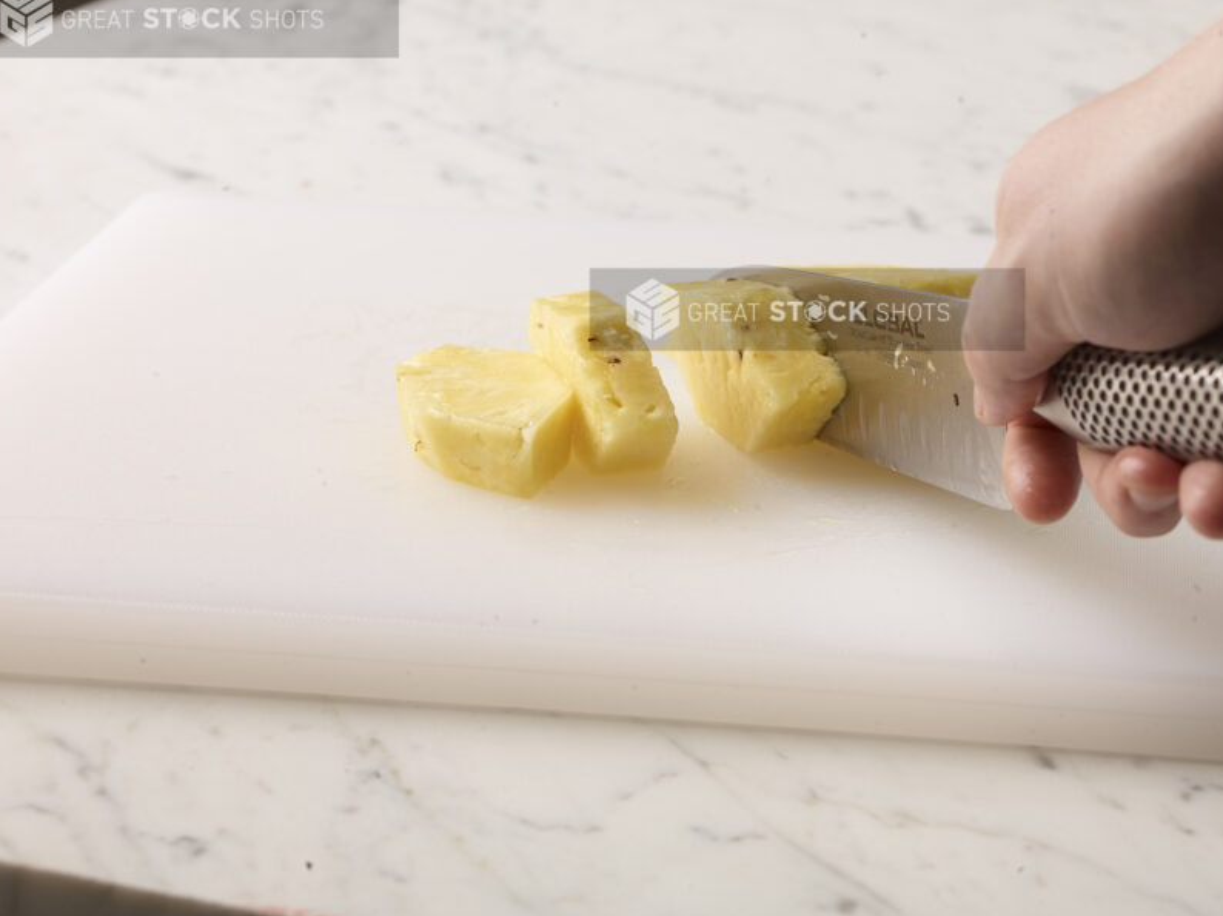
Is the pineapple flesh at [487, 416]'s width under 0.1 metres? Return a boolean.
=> True
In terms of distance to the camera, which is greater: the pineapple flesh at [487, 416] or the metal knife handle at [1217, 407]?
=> That would be the pineapple flesh.
